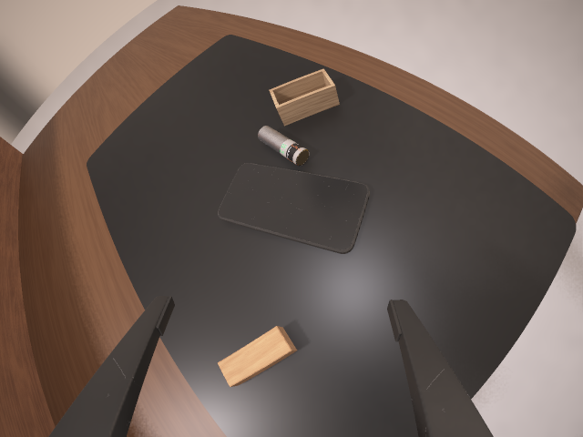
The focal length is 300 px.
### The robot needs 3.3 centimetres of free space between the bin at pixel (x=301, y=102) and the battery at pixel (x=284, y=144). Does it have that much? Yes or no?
no

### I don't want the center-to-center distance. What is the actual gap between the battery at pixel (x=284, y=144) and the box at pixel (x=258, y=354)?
17.4 centimetres

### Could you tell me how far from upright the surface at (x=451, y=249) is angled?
90 deg

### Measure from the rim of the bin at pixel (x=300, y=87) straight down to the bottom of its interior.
2.9 centimetres

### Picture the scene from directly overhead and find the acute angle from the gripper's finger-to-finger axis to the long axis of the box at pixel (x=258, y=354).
33 deg

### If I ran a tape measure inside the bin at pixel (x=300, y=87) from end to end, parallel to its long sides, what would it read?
6.9 centimetres

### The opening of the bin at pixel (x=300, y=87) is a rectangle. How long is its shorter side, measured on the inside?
3.3 centimetres

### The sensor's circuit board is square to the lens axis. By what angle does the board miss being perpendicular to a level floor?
60 deg

